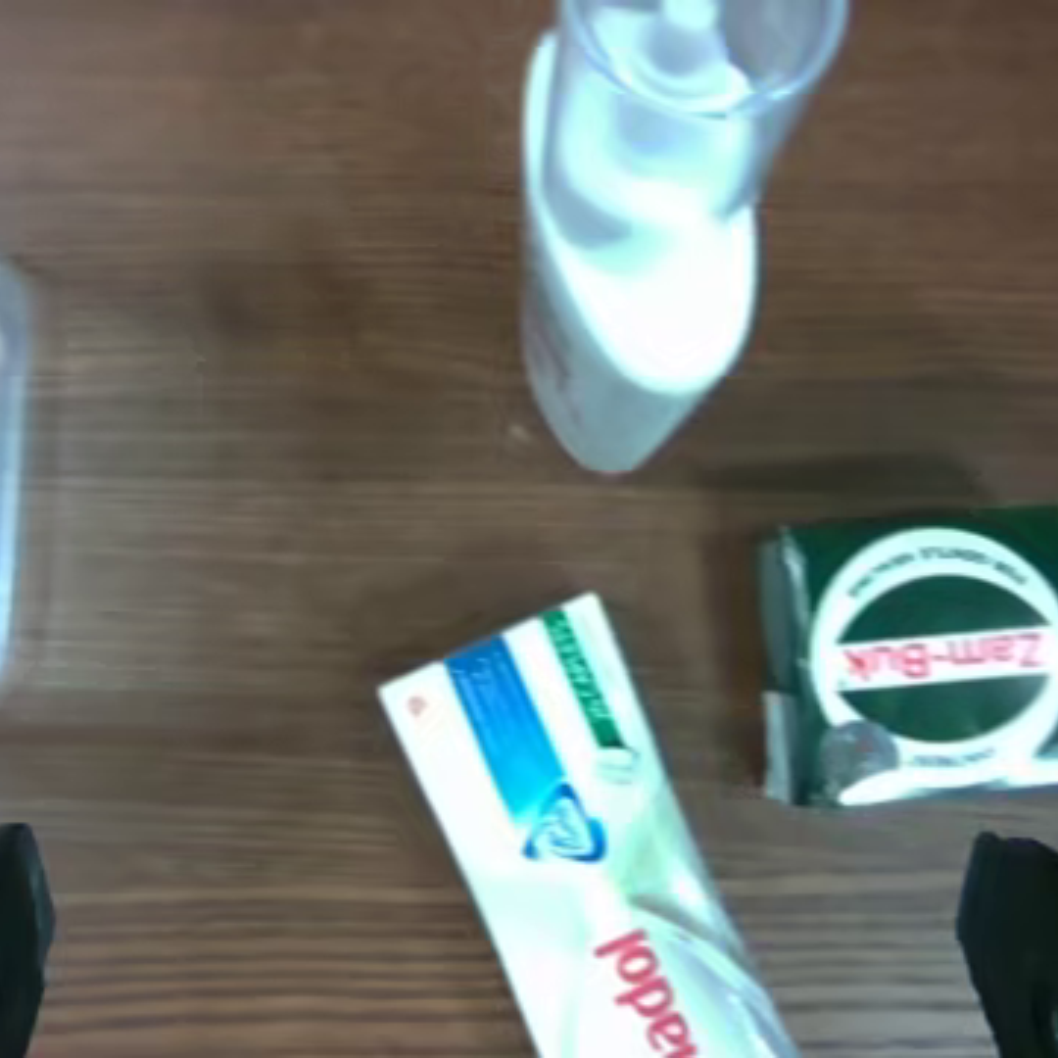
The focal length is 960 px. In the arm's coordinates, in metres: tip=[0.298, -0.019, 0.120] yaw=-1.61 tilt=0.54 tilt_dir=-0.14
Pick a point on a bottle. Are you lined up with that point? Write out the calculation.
Bottle: at (671, 83)
Going straight down, the gripper lands at: (500, 748)
Offset right in the image ≈ 0.015 m
Offset up in the image ≈ 0.084 m
Image right, in the arm's axes = (cos(yaw), sin(yaw)) = (cos(-1.61), sin(-1.61)) = (-0.039, -0.999)
Image up, in the arm's axes = (-sin(yaw), cos(yaw)) = (0.999, -0.039)
Move = offset right · image right + offset up · image up = 0.015 · (-0.039, -0.999) + 0.084 · (0.999, -0.039) = (0.083, -0.018) m
Target = tip + move = (0.298, -0.019) + (0.083, -0.018) = (0.381, -0.037) m
Length of the move = √(0.083² + (-0.018)²) = 0.085 m
Lined up (within 0.02 m)? 0.085 ≥ 0.02, so no
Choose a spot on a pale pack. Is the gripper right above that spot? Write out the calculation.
Pale pack: at (521, 724)
Going straight down, the gripper lands at: (500, 748)
Offset right in the image ≈ 0.005 m
Offset up in the image ≈ 0.005 m
Image right, in the arm's axes = (cos(yaw), sin(yaw)) = (cos(-1.61), sin(-1.61)) = (-0.039, -0.999)
Image up, in the arm's axes = (-sin(yaw), cos(yaw)) = (0.999, -0.039)
Move = offset right · image right + offset up · image up = 0.005 · (-0.039, -0.999) + 0.005 · (0.999, -0.039) = (0.005, -0.005) m
Target = tip + move = (0.298, -0.019) + (0.005, -0.005) = (0.303, -0.024) m
Length of the move = √(0.005² + (-0.005)²) = 0.007 m
Lined up (within 0.02 m)? 0.007 < 0.02, so yes
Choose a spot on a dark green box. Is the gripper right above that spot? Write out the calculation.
Dark green box: at (921, 615)
Going straight down, the gripper lands at: (500, 748)
Offset right in the image ≈ 0.091 m
Offset up in the image ≈ 0.028 m
Image right, in the arm's axes = (cos(yaw), sin(yaw)) = (cos(-1.61), sin(-1.61)) = (-0.039, -0.999)
Image up, in the arm's axes = (-sin(yaw), cos(yaw)) = (0.999, -0.039)
Move = offset right · image right + offset up · image up = 0.091 · (-0.039, -0.999) + 0.028 · (0.999, -0.039) = (0.024, -0.092) m
Target = tip + move = (0.298, -0.019) + (0.024, -0.092) = (0.322, -0.111) m
Length of the move = √(0.024² + (-0.092)²) = 0.095 m
Lined up (within 0.02 m)? 0.095 ≥ 0.02, so no
